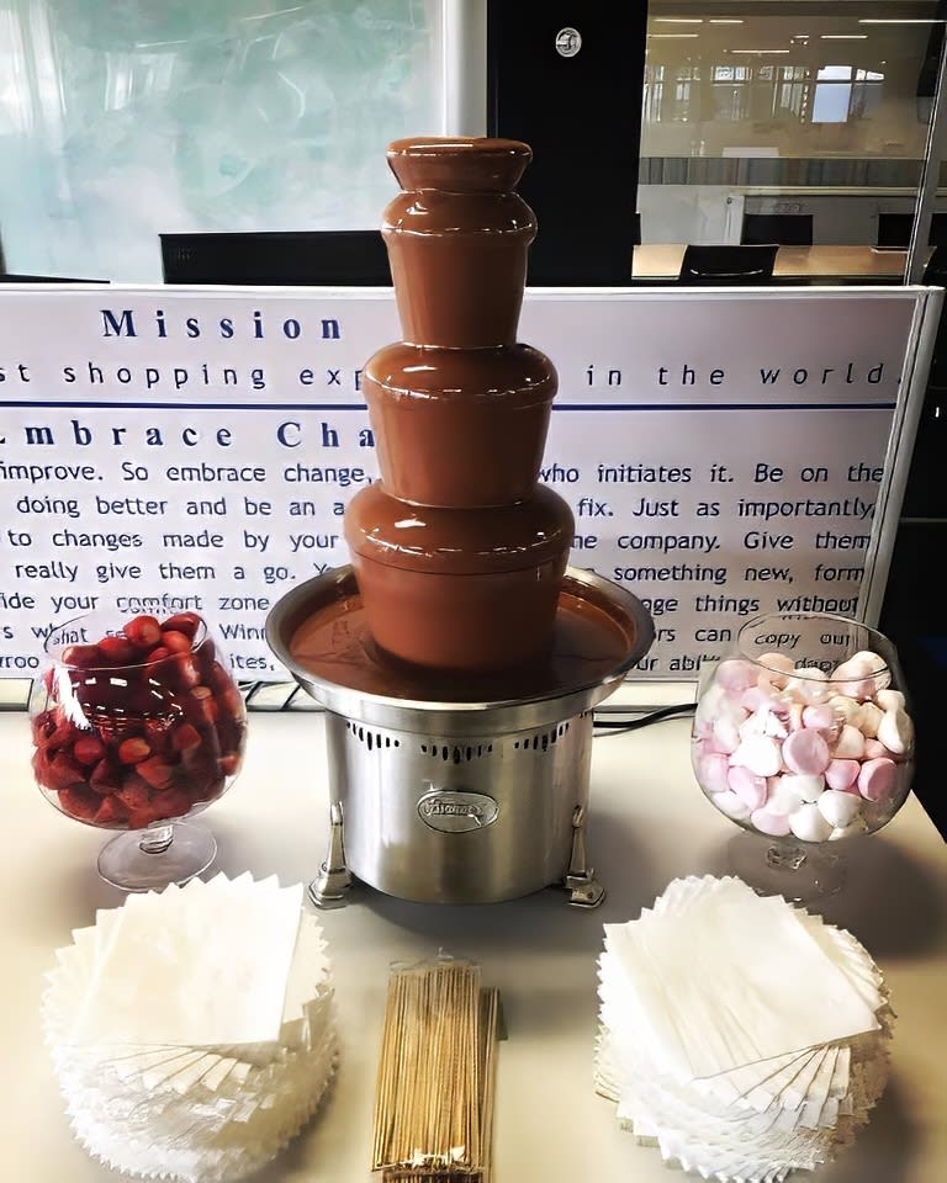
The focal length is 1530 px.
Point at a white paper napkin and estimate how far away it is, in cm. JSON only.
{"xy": [192, 969], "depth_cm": 119.2}
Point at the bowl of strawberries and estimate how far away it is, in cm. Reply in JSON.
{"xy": [139, 737], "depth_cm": 134.0}
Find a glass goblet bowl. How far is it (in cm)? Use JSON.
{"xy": [804, 746], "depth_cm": 135.0}
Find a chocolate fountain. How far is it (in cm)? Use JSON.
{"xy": [458, 576], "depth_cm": 127.8}
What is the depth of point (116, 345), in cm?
158.0
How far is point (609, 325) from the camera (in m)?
1.580
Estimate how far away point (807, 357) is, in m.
1.589
